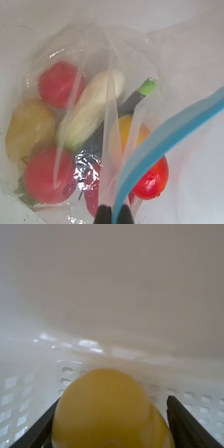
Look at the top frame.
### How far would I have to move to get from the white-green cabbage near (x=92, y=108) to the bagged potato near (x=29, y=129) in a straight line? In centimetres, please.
Just about 8.6 centimetres.

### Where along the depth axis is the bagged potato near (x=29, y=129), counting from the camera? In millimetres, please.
It's about 293 millimetres away.

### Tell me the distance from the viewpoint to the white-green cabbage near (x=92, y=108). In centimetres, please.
I'd estimate 27.9 centimetres.

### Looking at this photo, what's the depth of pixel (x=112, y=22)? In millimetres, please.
It's roughly 338 millimetres from the lens.

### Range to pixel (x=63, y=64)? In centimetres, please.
I'd say 30.4 centimetres.

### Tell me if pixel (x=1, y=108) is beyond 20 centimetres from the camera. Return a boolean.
true

